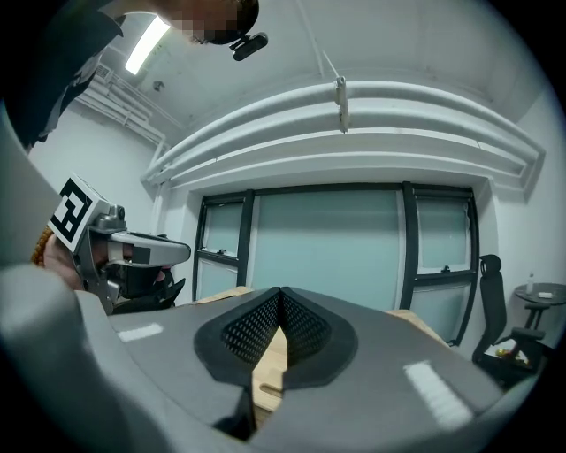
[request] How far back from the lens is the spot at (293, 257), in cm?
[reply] Depth: 133 centimetres.
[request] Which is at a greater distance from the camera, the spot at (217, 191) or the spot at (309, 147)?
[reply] Farther: the spot at (217, 191)
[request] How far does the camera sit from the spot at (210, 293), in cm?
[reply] Somewhere near 166 centimetres.
